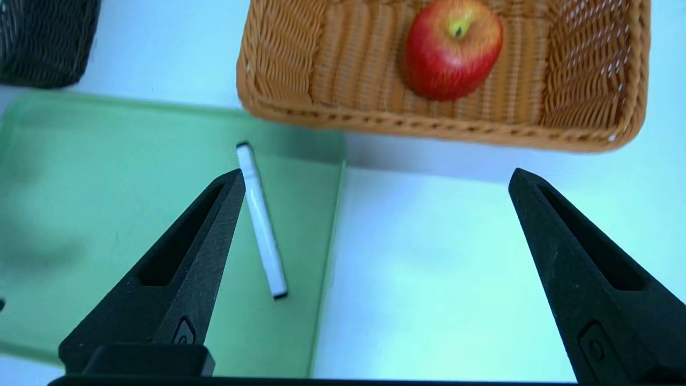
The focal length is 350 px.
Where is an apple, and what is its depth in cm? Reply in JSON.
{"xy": [453, 50], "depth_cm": 26.8}
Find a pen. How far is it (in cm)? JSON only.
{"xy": [261, 225], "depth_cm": 32.1}
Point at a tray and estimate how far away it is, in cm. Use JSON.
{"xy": [107, 214], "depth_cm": 35.6}
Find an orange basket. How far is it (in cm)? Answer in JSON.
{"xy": [322, 69], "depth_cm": 35.1}
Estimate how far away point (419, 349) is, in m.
0.302
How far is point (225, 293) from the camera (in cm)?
32.7
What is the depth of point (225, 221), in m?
0.102
